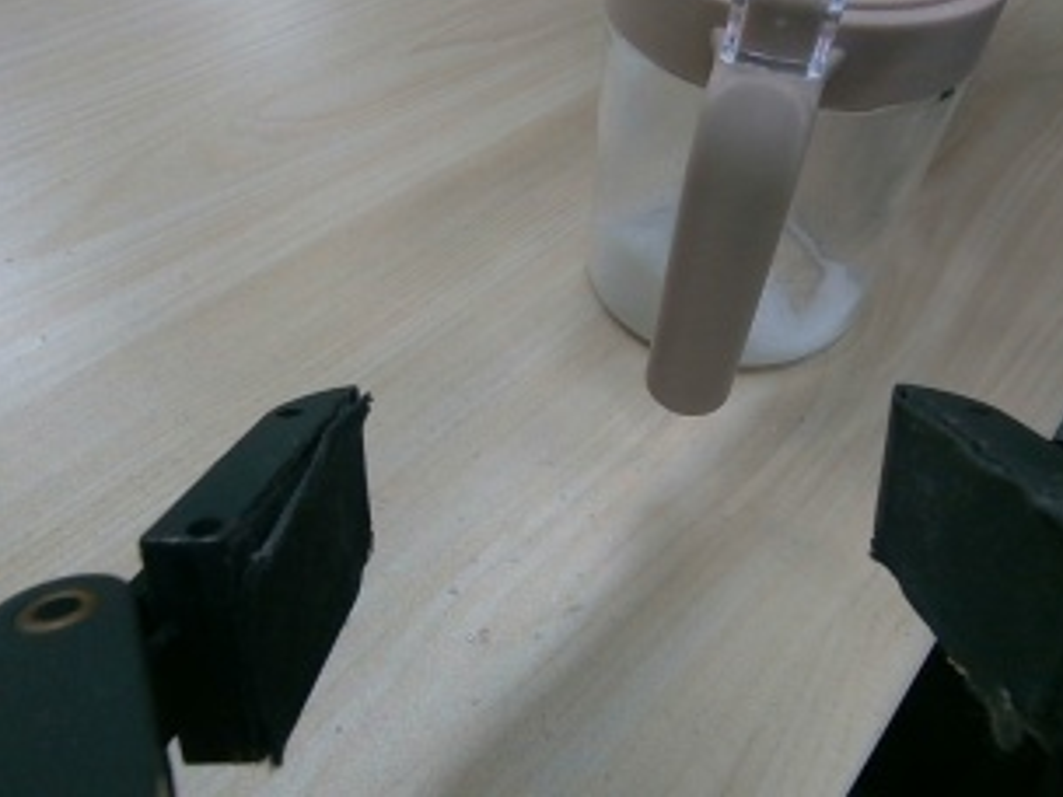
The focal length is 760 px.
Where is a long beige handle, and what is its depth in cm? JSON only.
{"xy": [750, 145], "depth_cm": 11.9}
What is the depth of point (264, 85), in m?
0.276
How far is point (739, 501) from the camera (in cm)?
17.1
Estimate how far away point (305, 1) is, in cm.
32.2
